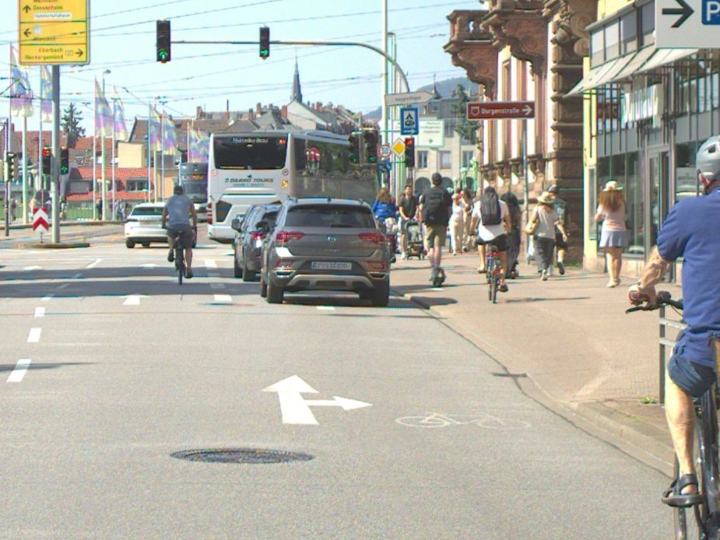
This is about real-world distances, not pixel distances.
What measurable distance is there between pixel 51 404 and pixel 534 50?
43.3m

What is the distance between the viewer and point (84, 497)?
13240 mm

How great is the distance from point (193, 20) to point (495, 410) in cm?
5393

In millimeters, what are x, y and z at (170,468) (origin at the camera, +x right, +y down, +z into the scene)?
(-1039, 1083, 14643)

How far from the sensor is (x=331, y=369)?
76.8 ft

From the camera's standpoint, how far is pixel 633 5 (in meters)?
50.3

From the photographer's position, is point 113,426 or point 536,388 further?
point 536,388

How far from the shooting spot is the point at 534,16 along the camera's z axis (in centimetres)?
5954

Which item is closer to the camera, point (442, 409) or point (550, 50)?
point (442, 409)

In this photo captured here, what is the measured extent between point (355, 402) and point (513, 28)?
164ft

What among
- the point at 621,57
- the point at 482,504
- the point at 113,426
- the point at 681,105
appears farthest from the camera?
the point at 621,57

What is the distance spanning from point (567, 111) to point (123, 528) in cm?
4979

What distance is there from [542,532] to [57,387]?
9.02 metres

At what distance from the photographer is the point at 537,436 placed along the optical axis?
17463 millimetres

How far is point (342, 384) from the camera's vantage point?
2201 centimetres

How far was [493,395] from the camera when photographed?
21.1m

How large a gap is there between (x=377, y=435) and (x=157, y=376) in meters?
5.12

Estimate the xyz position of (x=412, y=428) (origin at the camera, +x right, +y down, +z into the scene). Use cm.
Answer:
(35, 106, 1793)

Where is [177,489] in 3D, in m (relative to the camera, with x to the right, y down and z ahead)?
(-0.94, 1.12, 13.67)

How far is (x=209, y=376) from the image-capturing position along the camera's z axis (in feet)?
72.5

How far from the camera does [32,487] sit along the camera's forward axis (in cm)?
1353

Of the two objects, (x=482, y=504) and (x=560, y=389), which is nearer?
(x=482, y=504)

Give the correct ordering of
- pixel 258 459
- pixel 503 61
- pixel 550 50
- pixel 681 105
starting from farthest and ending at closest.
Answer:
pixel 503 61 → pixel 550 50 → pixel 681 105 → pixel 258 459
